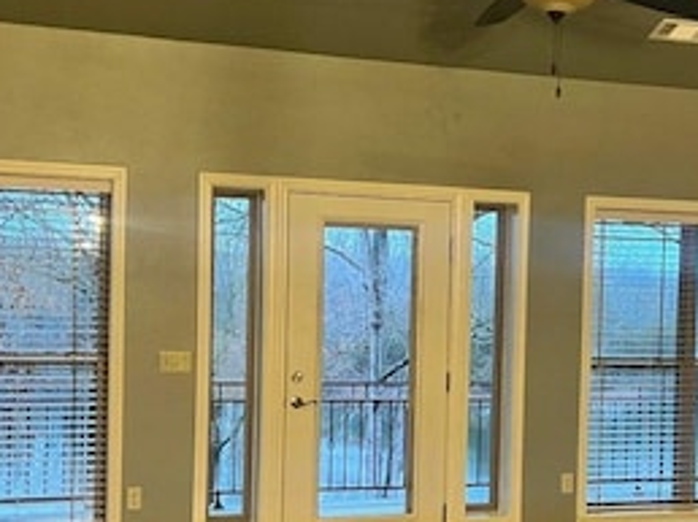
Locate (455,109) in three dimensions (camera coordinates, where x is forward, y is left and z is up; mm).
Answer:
(6289, -577, 801)

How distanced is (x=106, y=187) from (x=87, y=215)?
0.16 meters

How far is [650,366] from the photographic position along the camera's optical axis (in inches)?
261

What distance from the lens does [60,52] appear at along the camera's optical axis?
5.81 meters

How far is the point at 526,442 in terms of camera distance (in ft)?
20.7

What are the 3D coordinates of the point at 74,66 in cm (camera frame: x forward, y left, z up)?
(582, 129, 91)

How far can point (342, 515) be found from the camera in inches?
241

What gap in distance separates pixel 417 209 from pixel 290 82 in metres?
0.92

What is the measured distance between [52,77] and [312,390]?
6.46 ft

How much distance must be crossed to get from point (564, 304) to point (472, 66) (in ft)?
4.53

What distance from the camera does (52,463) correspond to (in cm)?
580

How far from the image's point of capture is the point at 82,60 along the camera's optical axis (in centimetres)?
583

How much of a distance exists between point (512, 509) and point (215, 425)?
66.0 inches

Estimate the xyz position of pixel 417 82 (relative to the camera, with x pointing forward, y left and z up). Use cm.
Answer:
(624, -37, 93)

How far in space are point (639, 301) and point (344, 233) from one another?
5.86 ft

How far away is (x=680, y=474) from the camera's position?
22.0 ft

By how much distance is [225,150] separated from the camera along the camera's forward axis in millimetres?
5989

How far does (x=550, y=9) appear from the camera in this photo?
362 centimetres
